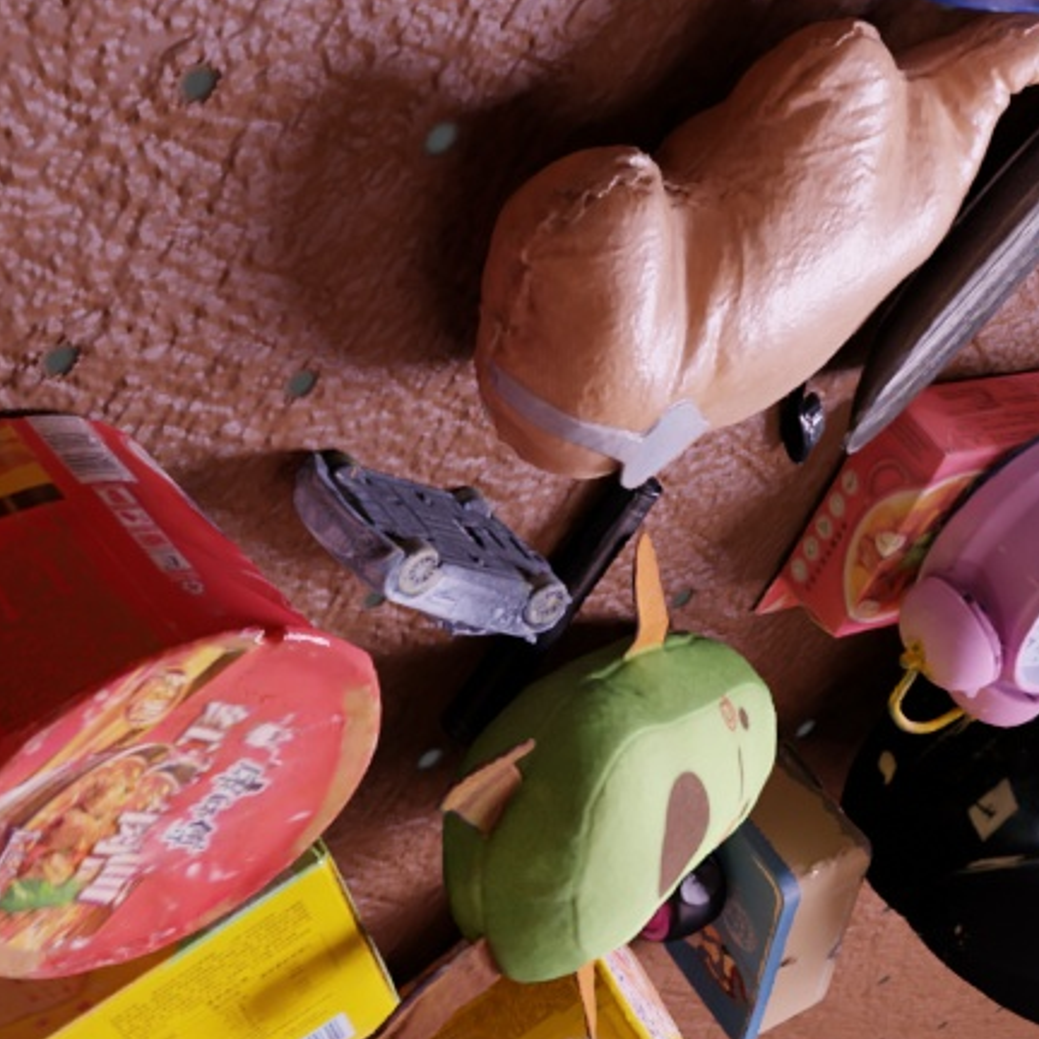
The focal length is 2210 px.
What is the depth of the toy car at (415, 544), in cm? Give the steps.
Opposite edges: (294, 486), (569, 607)
Real span ≈ 10.0 cm
Span in pixels = √((569 − 294)² + (607 − 486)²) = 300 px
Distance from the camera = focal length × real span ÷ span in pixels = 2210 × 10.0 ÷ 300 = 73.7 cm
